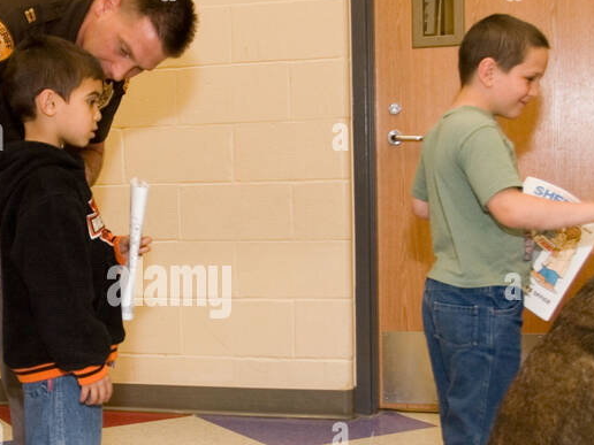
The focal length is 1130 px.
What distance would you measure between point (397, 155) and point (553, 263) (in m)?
1.69

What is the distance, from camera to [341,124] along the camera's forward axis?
4.42 meters

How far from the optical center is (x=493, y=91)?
2.81 m

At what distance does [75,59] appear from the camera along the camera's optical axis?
2.46 meters

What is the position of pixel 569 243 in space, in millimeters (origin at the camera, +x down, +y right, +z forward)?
(57, 665, 2887)

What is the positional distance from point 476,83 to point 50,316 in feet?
3.86

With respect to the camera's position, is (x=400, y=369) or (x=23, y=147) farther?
(x=400, y=369)

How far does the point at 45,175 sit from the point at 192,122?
2.18 meters

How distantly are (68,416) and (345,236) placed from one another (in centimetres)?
211

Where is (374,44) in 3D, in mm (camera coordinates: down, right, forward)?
(-682, 291, 4526)

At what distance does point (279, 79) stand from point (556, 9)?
3.42 feet

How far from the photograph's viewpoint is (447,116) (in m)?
2.85

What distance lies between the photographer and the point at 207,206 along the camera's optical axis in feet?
14.9

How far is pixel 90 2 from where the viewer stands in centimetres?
285

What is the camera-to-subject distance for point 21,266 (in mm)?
2359

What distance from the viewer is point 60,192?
2.38m

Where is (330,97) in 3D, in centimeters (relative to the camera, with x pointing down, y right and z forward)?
(-47, 12, 441)

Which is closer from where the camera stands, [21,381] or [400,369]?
[21,381]

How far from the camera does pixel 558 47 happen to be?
14.4 ft

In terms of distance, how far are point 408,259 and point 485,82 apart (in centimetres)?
178
